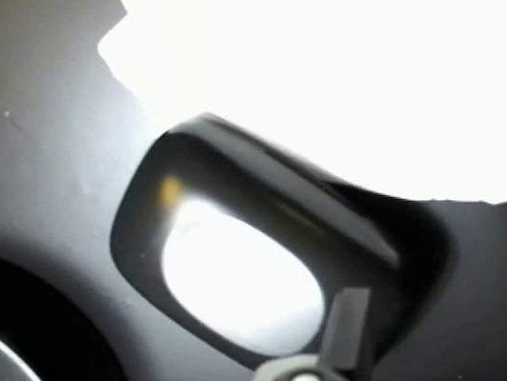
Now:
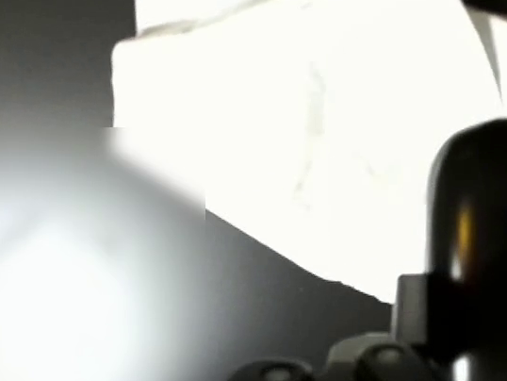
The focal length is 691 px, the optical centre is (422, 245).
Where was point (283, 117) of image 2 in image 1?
out of view
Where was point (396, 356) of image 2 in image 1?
on the gripper
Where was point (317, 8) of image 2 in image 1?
out of view
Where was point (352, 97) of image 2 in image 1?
out of view
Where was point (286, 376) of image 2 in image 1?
on the gripper
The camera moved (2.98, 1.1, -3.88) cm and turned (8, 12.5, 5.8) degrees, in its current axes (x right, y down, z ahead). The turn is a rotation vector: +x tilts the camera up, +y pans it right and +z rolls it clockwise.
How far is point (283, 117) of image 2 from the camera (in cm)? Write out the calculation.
Same point in image 1: out of view, so can't triangulate
Depth by eye: about 22.5 cm
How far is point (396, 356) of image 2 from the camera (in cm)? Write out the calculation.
Same point in image 1: it moves with the camera, so can't triangulate
Depth by eye: about 12.3 cm
